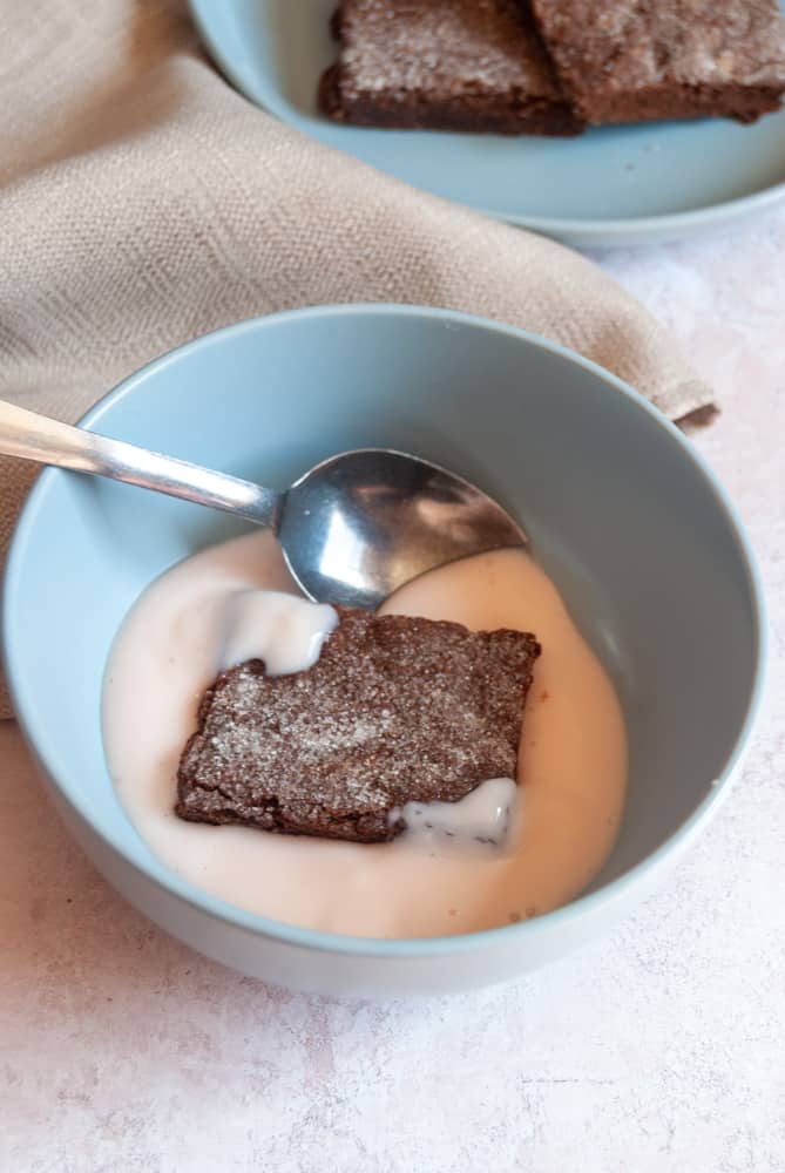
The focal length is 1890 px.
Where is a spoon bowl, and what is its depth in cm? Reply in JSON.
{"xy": [384, 526], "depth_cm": 39.6}
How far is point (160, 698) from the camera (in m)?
0.366
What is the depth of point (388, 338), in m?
0.385
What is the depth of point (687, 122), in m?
0.484
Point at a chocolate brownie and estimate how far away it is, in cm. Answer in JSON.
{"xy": [359, 729], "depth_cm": 36.0}
